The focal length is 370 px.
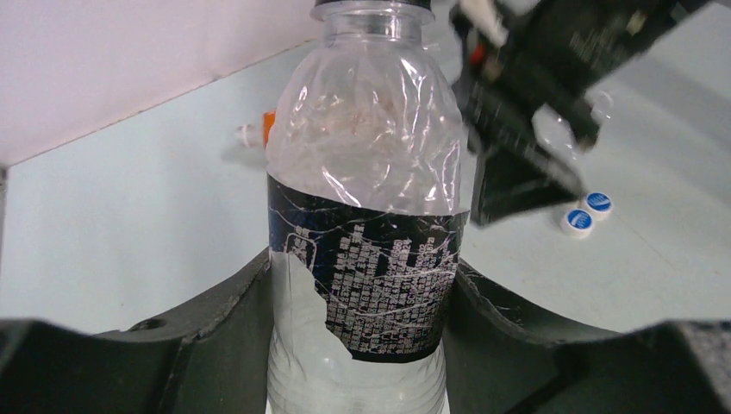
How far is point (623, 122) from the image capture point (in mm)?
475

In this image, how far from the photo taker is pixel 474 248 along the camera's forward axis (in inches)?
15.93

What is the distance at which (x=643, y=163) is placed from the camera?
1.433 feet

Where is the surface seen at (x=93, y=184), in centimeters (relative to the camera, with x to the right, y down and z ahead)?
(-40.0, -3.5, 53.5)

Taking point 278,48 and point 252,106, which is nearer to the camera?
point 252,106

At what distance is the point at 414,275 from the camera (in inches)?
3.58

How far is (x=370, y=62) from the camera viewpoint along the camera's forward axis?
0.09 m

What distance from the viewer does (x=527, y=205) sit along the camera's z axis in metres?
0.24

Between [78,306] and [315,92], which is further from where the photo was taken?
[78,306]

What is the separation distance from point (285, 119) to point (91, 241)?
1.695ft

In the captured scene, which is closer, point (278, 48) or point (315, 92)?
point (315, 92)

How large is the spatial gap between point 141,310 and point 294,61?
449mm

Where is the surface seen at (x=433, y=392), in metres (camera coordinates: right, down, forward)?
(0.019, 0.054, 0.107)

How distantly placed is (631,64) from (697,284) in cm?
34.0

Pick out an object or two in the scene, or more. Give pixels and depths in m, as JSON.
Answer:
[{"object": "held bottle", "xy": [366, 172], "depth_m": 0.084}]

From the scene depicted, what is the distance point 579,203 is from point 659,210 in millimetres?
86

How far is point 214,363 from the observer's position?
0.07 metres

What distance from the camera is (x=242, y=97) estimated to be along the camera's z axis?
0.60 metres
